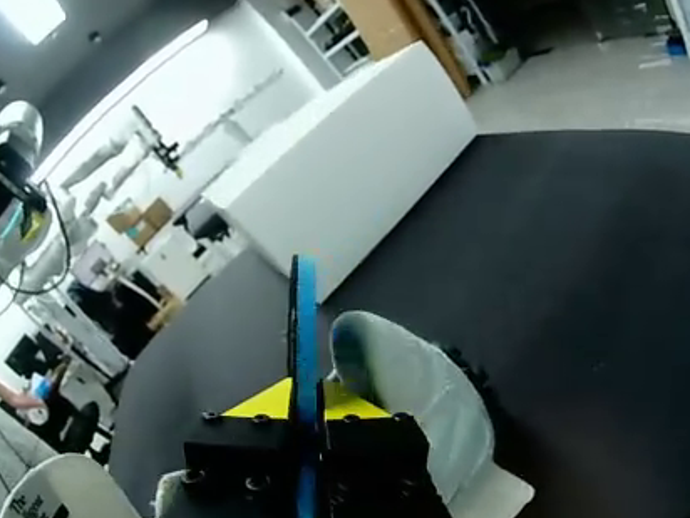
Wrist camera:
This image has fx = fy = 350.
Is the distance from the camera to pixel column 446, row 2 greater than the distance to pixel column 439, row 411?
Yes
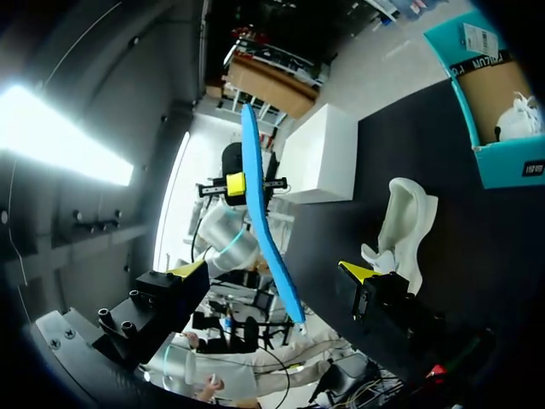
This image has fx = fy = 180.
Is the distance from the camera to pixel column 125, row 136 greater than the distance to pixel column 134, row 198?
No
